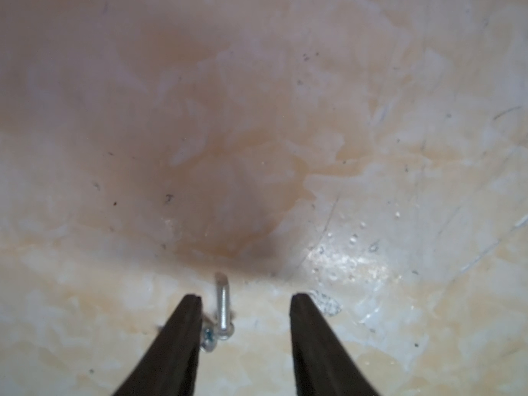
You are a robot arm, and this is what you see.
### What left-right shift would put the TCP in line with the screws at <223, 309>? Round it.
I'd say 1 centimetre left.

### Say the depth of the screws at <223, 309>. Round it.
The camera is 12 centimetres from the screws at <223, 309>.

